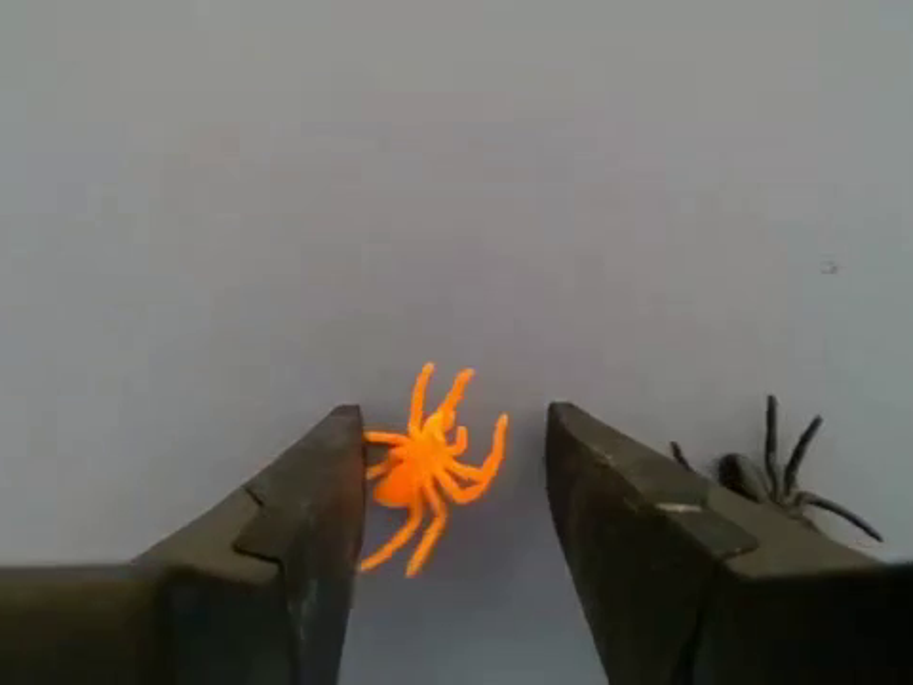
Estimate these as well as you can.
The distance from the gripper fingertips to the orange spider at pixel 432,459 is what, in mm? 10 millimeters
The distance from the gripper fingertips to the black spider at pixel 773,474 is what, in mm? 53 millimeters
